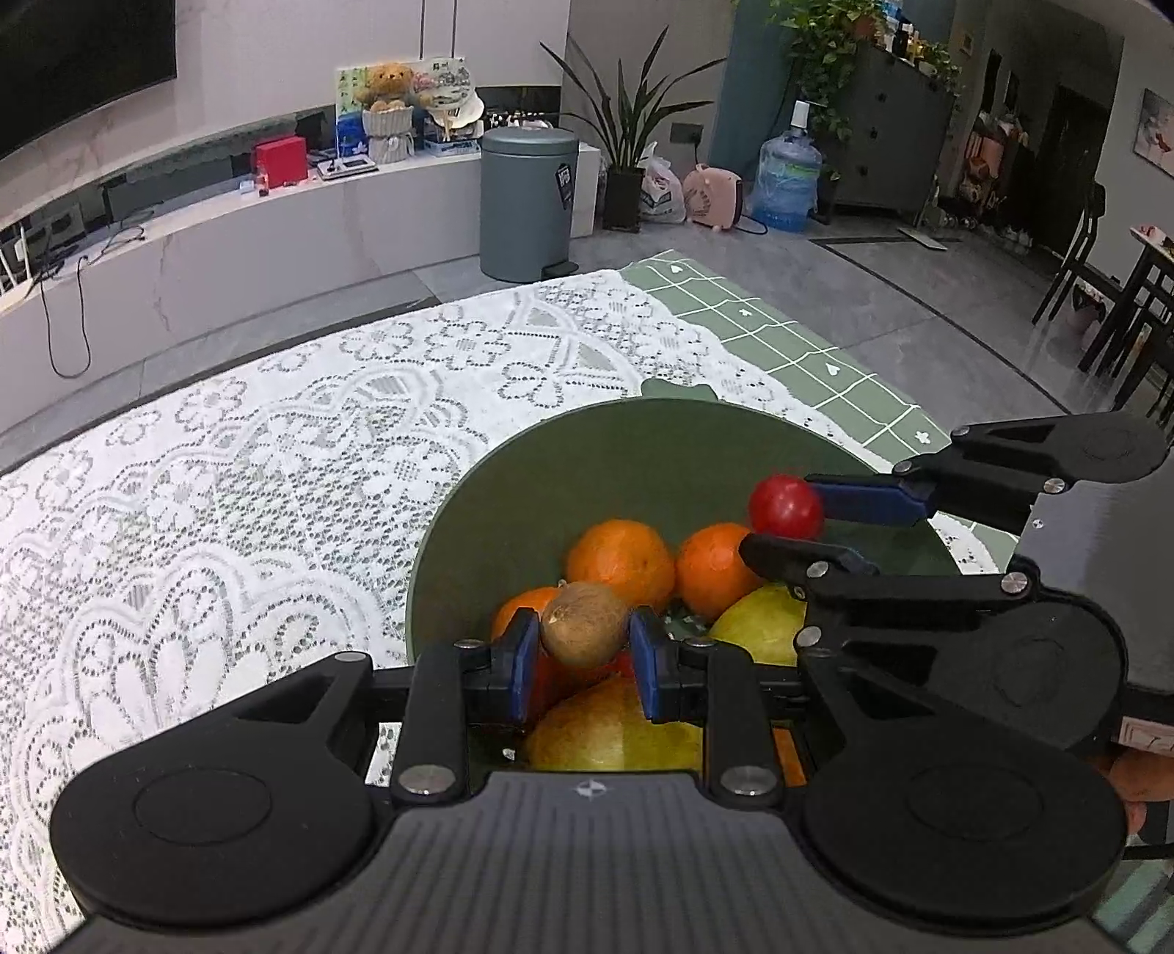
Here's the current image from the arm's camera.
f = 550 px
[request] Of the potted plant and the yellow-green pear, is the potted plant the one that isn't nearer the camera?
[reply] yes
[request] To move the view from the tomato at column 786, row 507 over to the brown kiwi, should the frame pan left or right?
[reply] left
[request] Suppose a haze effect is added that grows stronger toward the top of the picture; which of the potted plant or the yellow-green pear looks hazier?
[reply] the potted plant
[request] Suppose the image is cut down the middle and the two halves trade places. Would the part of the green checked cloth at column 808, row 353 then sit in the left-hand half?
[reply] yes
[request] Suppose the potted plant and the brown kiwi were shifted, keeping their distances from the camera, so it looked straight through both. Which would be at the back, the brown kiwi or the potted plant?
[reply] the potted plant
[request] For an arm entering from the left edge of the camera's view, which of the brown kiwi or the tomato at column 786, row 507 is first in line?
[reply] the brown kiwi
